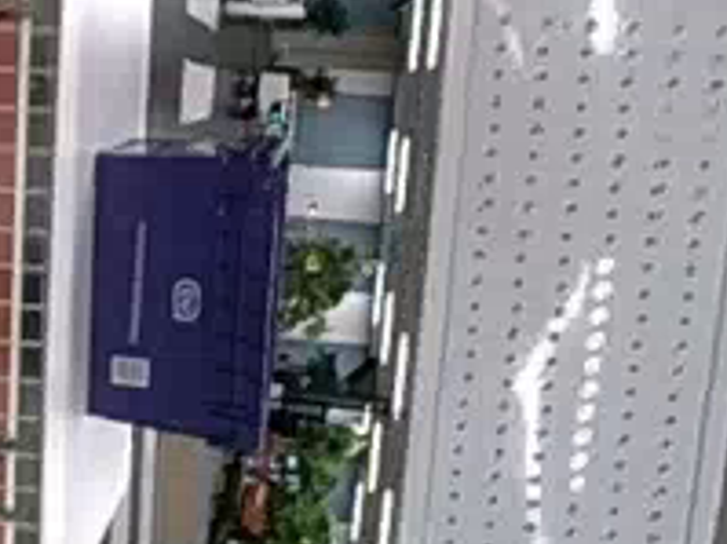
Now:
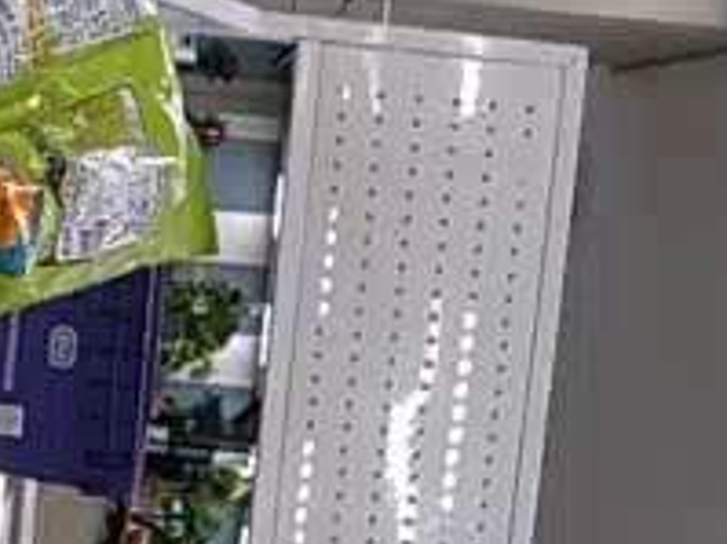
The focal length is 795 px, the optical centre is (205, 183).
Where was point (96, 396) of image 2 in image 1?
[221, 349]
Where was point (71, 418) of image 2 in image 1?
[195, 370]
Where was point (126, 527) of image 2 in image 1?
[242, 479]
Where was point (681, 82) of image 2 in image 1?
out of view
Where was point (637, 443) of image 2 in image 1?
out of view
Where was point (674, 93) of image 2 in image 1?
out of view
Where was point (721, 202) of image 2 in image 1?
out of view
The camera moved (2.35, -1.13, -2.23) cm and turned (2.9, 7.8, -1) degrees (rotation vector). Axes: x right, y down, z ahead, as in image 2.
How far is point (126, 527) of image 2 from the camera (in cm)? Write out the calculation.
Match in image 1: (242, 479)
Lens distortion: small
Corrected for the turn = (242, 479) rotated by (-2.9, -7.8, 1) degrees = (128, 527)
Parallax in x = 128 − 126 = 2 px, too small to triangulate
Depth by eye ≈ 942.7 cm
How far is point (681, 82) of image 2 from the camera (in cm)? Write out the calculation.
Match in image 1: out of view, so can't triangulate
Depth by eye ≈ 251.2 cm
